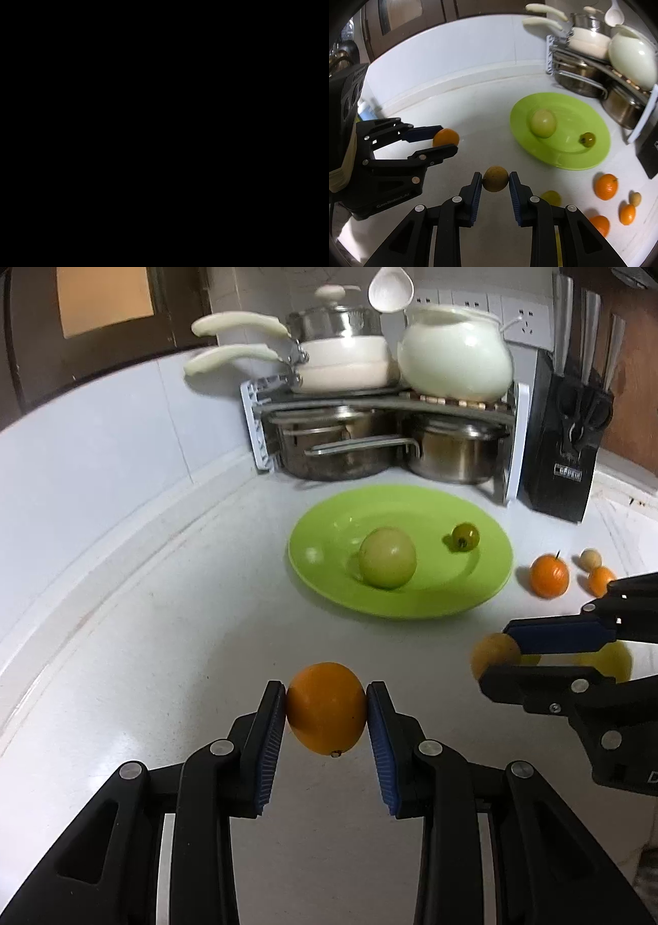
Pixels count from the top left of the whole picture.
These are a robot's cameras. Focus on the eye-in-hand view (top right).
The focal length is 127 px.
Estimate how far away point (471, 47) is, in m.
0.330
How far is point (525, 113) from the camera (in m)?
0.260
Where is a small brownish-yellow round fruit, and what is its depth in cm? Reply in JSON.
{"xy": [495, 178], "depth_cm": 11.1}
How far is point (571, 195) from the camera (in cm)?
15.0
